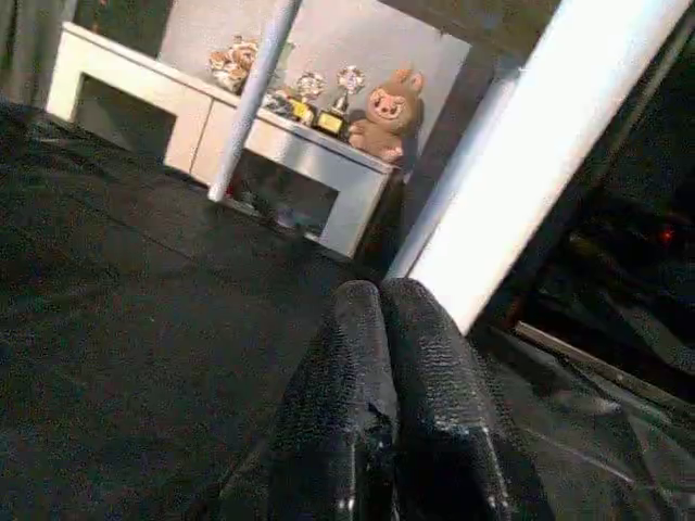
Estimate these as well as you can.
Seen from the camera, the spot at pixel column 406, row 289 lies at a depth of 12.4 centimetres.
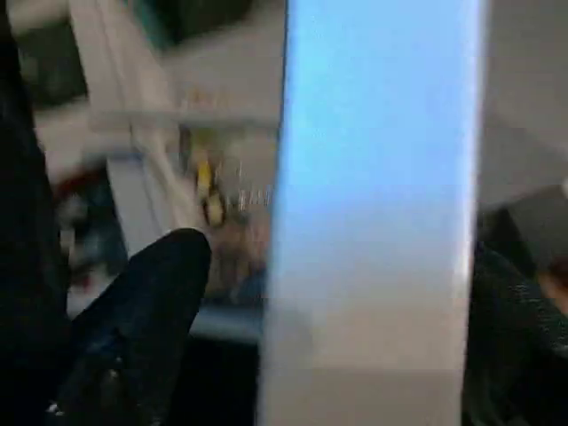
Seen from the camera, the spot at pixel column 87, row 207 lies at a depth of 90.5 centimetres.
